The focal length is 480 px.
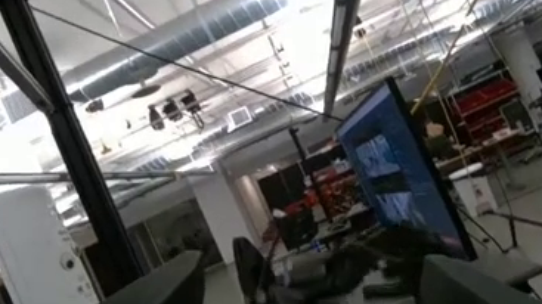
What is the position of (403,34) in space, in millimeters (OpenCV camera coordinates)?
(1502, -1317, 5530)

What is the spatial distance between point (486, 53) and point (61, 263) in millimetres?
5204

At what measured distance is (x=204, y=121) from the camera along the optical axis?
5.66 metres

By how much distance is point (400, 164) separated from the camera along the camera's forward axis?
3.828 ft

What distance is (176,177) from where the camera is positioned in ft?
18.74

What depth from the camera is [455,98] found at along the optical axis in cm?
569.5

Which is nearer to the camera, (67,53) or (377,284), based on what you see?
(377,284)

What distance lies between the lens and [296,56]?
5506 millimetres

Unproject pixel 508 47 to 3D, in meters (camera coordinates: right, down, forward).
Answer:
(2.730, -1.188, 5.591)

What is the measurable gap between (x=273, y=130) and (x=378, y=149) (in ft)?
14.38

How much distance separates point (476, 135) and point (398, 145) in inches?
198.60

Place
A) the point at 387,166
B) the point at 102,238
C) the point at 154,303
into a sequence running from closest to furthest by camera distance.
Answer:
the point at 154,303 → the point at 102,238 → the point at 387,166

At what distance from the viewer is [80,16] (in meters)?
3.82

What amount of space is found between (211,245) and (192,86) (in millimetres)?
1870

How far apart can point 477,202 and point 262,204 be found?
8.655 feet

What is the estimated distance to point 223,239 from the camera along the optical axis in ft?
18.47

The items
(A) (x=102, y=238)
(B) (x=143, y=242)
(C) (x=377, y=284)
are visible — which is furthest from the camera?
(B) (x=143, y=242)

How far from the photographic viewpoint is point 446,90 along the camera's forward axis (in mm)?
5699

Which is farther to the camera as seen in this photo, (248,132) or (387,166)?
(248,132)

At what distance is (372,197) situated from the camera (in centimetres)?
156.1

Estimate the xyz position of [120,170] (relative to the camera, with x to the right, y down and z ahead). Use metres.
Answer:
(-1.735, 0.218, 5.506)

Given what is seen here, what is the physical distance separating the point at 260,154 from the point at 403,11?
2.27m

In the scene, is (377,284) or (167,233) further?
(167,233)
